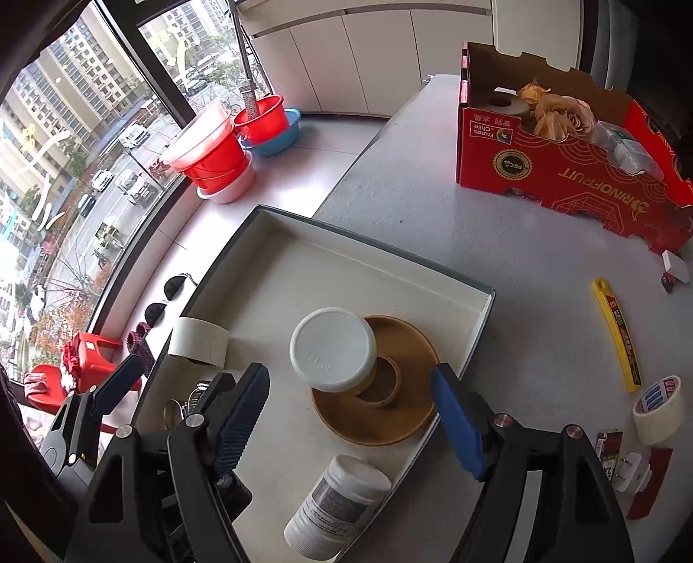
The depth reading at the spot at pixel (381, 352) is 16.0 centimeters.
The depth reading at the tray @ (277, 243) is 23.7 centimeters.
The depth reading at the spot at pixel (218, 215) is 113.0 centimeters.
